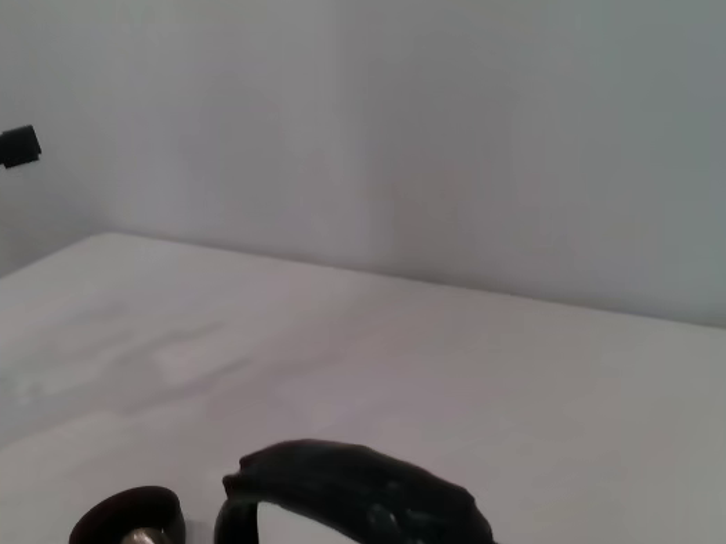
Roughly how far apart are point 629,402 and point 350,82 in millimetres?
299

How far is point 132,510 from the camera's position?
1.369ft

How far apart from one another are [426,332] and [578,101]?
0.178 meters

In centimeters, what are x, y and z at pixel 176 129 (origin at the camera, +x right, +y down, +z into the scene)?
(-17.1, -13.1, 77.0)

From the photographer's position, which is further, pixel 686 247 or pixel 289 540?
pixel 686 247

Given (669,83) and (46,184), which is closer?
(669,83)

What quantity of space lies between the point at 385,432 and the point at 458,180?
0.197 metres

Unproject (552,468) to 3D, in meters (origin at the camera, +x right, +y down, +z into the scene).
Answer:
(0.093, 0.096, 0.411)

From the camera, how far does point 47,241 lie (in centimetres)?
105.7

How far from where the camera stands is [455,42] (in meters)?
0.528

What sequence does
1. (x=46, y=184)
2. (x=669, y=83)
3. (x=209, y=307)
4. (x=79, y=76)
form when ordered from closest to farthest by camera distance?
(x=669, y=83)
(x=209, y=307)
(x=79, y=76)
(x=46, y=184)

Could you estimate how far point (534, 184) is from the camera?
0.541 m

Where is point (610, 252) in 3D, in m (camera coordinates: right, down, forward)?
(0.156, -0.012, 0.528)

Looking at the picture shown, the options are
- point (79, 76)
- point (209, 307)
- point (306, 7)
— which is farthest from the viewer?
point (79, 76)

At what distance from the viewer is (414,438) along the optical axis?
45.9cm

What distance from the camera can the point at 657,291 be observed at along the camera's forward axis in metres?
0.519

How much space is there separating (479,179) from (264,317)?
198mm

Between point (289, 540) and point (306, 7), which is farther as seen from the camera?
point (306, 7)

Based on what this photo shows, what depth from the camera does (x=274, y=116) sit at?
67.3cm

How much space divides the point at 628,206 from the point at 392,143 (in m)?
0.179

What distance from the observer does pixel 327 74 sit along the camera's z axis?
0.612m

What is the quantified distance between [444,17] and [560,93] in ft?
0.292

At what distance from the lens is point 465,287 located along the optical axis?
0.623 metres
